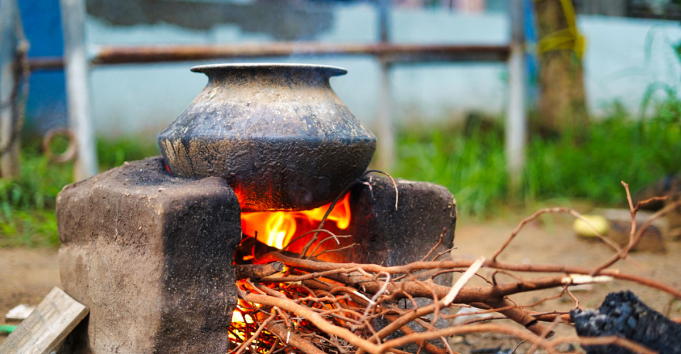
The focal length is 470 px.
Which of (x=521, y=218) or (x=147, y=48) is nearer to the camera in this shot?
(x=147, y=48)

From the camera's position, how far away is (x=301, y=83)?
171 centimetres

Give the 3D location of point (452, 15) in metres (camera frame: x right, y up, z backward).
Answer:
(1.42, 2.06, -6.06)

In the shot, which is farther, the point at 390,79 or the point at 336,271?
the point at 390,79

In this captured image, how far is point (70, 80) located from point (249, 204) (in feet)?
7.79

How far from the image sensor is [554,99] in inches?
208

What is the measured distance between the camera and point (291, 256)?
1.73 metres

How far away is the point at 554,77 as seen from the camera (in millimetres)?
5172

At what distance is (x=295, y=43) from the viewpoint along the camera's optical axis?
4.07m

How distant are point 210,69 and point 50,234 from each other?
2519mm

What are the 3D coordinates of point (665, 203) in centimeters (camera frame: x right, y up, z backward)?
(265, -21, -387)

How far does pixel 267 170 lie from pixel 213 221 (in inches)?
9.4

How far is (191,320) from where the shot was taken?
142 centimetres

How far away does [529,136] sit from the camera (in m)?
5.48

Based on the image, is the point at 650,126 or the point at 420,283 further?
the point at 650,126

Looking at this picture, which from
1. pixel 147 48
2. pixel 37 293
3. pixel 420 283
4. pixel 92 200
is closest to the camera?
pixel 420 283

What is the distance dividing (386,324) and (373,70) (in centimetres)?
446

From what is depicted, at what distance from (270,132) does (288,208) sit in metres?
0.29

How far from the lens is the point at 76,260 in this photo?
173 cm

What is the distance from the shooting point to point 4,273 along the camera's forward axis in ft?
9.23

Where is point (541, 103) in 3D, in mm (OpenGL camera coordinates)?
(2306, 846, -5441)

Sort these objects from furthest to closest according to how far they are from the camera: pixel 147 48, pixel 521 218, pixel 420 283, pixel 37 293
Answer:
pixel 521 218, pixel 147 48, pixel 37 293, pixel 420 283

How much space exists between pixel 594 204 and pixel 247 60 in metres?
3.53
